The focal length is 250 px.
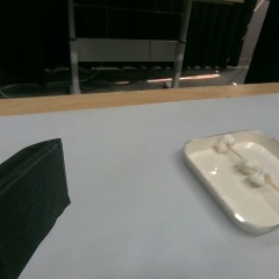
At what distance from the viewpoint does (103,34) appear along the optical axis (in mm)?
1888

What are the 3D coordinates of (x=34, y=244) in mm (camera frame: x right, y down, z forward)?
(-29, 30, 74)

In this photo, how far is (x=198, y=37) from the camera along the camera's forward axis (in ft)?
7.527

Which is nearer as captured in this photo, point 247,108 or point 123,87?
point 247,108

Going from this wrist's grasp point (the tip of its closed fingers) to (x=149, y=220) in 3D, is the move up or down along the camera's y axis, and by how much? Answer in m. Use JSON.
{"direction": "down", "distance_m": 0.072}

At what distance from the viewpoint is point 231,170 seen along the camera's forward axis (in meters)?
0.316

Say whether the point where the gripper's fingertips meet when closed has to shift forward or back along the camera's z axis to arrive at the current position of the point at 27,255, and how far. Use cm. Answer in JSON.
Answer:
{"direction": "back", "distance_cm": 4.1}

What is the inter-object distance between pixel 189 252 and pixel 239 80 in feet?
7.854

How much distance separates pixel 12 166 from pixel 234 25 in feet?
8.783

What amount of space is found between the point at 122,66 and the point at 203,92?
5.820 ft

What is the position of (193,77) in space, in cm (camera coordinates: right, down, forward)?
(50.3, -57.6, 229.8)

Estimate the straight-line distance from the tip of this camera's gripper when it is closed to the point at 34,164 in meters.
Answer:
0.064

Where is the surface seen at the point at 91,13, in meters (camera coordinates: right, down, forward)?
(-0.330, -0.877, 1.790)

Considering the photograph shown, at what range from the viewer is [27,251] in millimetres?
70

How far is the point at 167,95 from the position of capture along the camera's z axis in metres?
0.531

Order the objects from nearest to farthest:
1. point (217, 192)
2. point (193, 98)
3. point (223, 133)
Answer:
point (217, 192) < point (223, 133) < point (193, 98)

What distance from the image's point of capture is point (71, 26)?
152.9 centimetres

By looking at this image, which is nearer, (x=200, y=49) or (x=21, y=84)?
(x=21, y=84)

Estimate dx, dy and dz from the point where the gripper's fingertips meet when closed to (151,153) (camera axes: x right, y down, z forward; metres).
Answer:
(-0.004, 0.010, 0.226)

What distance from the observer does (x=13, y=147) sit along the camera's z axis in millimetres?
327

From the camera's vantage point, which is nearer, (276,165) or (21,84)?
(276,165)

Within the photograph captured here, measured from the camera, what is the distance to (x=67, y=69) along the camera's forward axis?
6.867 feet

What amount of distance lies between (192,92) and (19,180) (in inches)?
20.72

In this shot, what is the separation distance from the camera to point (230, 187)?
289 millimetres

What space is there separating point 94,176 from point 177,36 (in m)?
2.047

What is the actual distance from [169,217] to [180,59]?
1.749m

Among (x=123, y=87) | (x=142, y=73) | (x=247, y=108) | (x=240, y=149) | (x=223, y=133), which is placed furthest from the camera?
(x=142, y=73)
